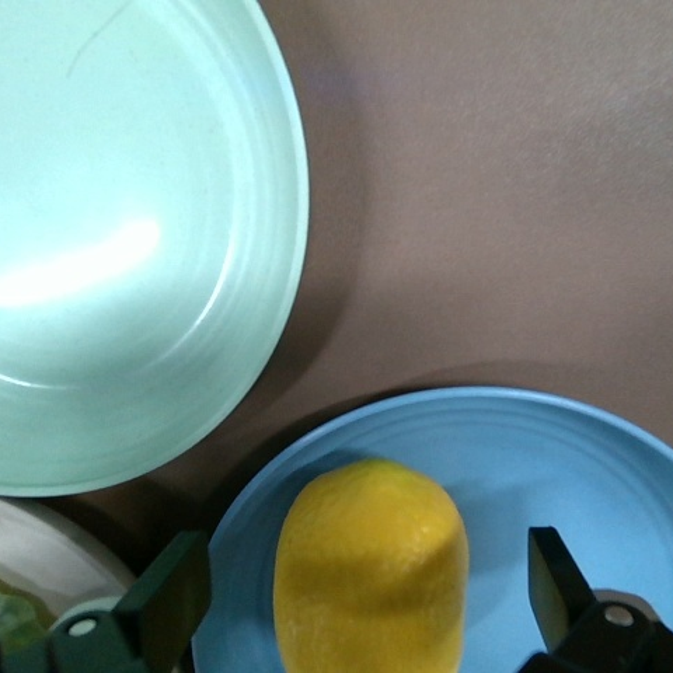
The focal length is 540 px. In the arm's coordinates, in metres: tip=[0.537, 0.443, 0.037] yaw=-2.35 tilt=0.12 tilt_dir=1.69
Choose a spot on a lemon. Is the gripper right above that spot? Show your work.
Lemon: pixel (372, 543)
Spot straight below the gripper: (370, 536)
Offset right in the picture ≈ 0.003 m
Offset up in the picture ≈ 0.007 m
Picture right, in the arm's axes = (cos(yaw), sin(yaw)) = (cos(-2.35), sin(-2.35)) = (-0.703, -0.711)
Picture up, in the arm's axes = (-sin(yaw), cos(yaw)) = (0.711, -0.703)
Move = offset right × picture right + offset up × picture up = 0.003 × (-0.703, -0.711) + 0.007 × (0.711, -0.703) = (0.003, -0.007) m
New position = tip + move = (0.537, 0.443) + (0.003, -0.007) = (0.540, 0.436) m
Length of the move = √(0.003² + (-0.007)²) = 0.008 m
Lined up (within 0.02 m)? 0.008 < 0.02, so yes
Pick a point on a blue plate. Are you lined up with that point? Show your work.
Blue plate: pixel (525, 459)
Spot straight below the gripper: (370, 536)
Offset right in the picture ≈ 0.049 m
Offset up in the picture ≈ 0.016 m
Picture right, in the arm's axes = (cos(yaw), sin(yaw)) = (cos(-2.35), sin(-2.35)) = (-0.703, -0.711)
Picture up, in the arm's axes = (-sin(yaw), cos(yaw)) = (0.711, -0.703)
Move = offset right × picture right + offset up × picture up = 0.049 × (-0.703, -0.711) + 0.016 × (0.711, -0.703) = (-0.023, -0.046) m
New position = tip + move = (0.537, 0.443) + (-0.023, -0.046) = (0.514, 0.397) m
Length of the move = √((-0.023)² + (-0.046)²) = 0.051 m
Lined up (within 0.02 m)? 0.051 ≥ 0.02, so no
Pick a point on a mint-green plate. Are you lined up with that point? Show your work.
Mint-green plate: pixel (132, 181)
Spot straight below the gripper: (370, 536)
Offset right in the picture ≈ -0.073 m
Offset up in the picture ≈ 0.107 m
Picture right, in the arm's axes = (cos(yaw), sin(yaw)) = (cos(-2.35), sin(-2.35)) = (-0.703, -0.711)
Picture up, in the arm's axes = (-sin(yaw), cos(yaw)) = (0.711, -0.703)
Move = offset right × picture right + offset up × picture up = -0.073 × (-0.703, -0.711) + 0.107 × (0.711, -0.703) = (0.127, -0.023) m
New position = tip + move = (0.537, 0.443) + (0.127, -0.023) = (0.664, 0.420) m
Length of the move = √(0.127² + (-0.023)²) = 0.129 m
Lined up (within 0.02 m)? 0.129 ≥ 0.02, so no
